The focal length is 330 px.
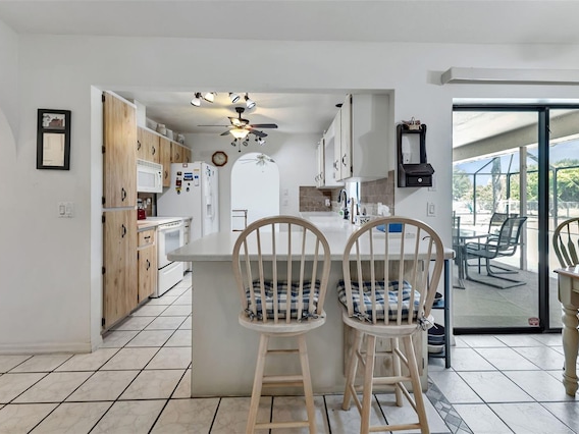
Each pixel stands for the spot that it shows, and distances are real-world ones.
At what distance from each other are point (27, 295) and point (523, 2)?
155 inches

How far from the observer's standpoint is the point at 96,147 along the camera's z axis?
102 inches

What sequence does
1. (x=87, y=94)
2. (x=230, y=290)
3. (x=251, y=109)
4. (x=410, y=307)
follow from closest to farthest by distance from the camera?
(x=410, y=307) < (x=230, y=290) < (x=87, y=94) < (x=251, y=109)

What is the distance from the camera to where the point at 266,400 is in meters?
1.88

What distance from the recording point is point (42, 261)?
8.25ft

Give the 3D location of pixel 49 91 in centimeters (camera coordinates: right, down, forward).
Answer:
(-178, -93, 249)

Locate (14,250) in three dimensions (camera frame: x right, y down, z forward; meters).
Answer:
(-2.04, 0.25, 2.50)

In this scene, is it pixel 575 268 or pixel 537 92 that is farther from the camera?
pixel 537 92

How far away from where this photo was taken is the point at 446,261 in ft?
7.59

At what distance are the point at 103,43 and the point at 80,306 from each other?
198cm

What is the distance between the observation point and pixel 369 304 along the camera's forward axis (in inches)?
61.0

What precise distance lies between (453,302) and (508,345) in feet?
1.62

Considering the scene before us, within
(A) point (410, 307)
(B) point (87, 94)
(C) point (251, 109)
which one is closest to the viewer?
(A) point (410, 307)

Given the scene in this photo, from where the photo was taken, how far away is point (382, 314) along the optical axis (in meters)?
1.50

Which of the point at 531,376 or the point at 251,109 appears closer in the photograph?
the point at 531,376

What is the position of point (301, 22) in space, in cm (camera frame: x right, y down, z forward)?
(8, -134, 229)

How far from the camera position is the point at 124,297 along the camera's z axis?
9.93 feet

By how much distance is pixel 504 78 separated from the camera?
8.14 ft

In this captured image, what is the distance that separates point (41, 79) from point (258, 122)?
116 inches

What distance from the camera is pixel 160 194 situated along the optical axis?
5.04 meters

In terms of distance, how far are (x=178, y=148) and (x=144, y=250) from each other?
228 cm

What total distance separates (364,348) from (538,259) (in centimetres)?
202

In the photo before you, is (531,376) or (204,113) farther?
(204,113)
